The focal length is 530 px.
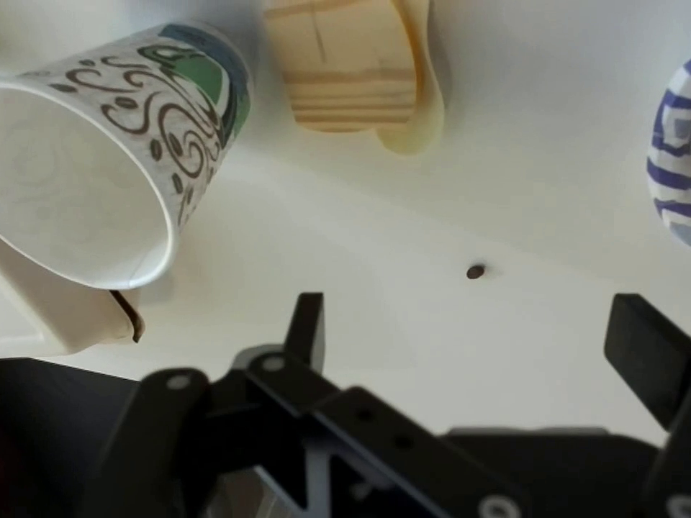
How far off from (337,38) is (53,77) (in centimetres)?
11.5

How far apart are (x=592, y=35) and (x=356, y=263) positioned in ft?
0.579

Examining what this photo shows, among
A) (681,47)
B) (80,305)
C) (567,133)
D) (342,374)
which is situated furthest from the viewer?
(342,374)

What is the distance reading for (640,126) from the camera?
23.3 cm

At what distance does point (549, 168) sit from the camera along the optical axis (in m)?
0.257

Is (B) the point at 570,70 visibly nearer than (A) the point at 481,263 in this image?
Yes

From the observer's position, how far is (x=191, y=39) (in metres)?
0.236

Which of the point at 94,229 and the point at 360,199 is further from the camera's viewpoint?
the point at 360,199

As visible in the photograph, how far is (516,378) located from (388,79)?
0.739 ft

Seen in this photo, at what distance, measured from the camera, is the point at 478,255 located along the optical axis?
301mm

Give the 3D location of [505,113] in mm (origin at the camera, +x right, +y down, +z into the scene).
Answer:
(75, -68, 245)

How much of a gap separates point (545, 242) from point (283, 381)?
0.704 ft

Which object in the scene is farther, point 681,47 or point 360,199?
point 360,199

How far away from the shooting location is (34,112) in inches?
8.47

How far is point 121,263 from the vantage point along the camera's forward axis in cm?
22.5

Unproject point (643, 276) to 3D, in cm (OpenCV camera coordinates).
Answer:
(16.1, 1.0, 28.1)

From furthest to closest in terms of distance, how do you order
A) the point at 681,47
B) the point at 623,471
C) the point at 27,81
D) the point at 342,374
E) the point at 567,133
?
the point at 342,374 → the point at 567,133 → the point at 681,47 → the point at 27,81 → the point at 623,471

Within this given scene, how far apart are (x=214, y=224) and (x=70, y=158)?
0.111m

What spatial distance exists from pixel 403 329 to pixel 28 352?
0.244 metres

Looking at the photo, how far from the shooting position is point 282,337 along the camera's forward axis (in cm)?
39.7

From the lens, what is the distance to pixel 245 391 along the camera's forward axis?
0.375 ft

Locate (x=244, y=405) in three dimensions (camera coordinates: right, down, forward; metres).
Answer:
(-0.021, 0.031, 0.113)

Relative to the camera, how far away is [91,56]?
196 millimetres
